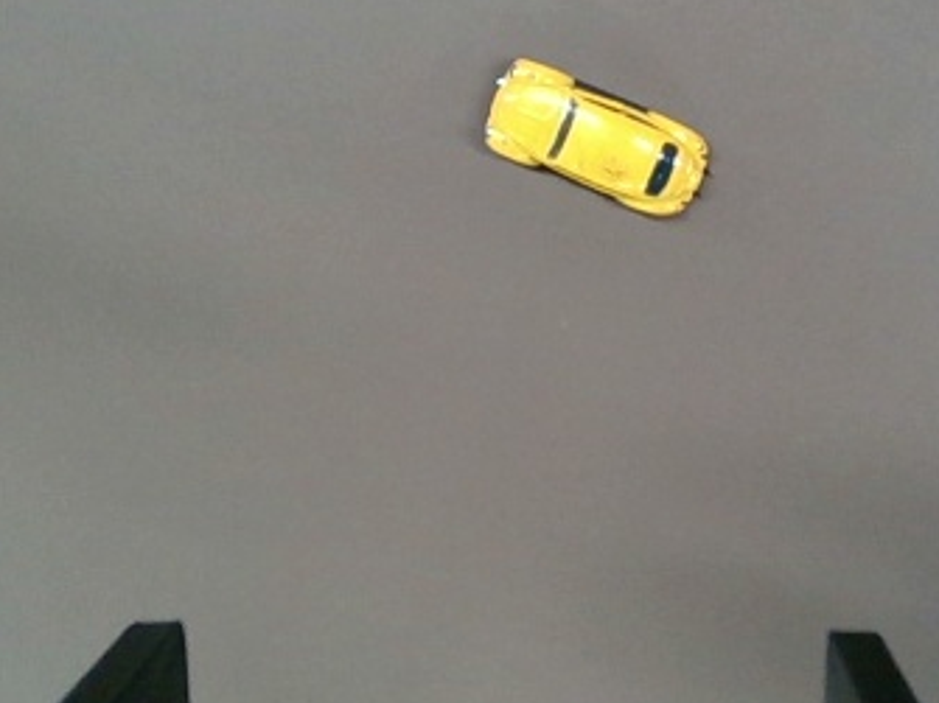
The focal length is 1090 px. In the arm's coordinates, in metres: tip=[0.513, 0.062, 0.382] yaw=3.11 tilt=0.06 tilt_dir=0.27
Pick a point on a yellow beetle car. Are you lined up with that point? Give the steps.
Yellow beetle car: at (601, 141)
Spot straight below the gripper: (602, 276)
Gap right in the image ≈ 0.001 m
Gap up in the image ≈ 0.067 m
Image right, in the arm's axes = (cos(yaw), sin(yaw)) = (cos(3.11), sin(3.11)) = (-1.000, 0.032)
Image up, in the arm's axes = (-sin(yaw), cos(yaw)) = (-0.032, -1.000)
Move = gap right * image right + gap up * image up = 0.001 * (-1.000, 0.032) + 0.067 * (-0.032, -1.000) = (-0.003, -0.067) m
Goal = tip + move = (0.513, 0.062) + (-0.003, -0.067) = (0.510, -0.005) m
Length of the move = sqrt((-0.003)^2 + (-0.067)^2) = 0.067 m
Lined up (within 0.02 m)? 0.067 >= 0.02, so no
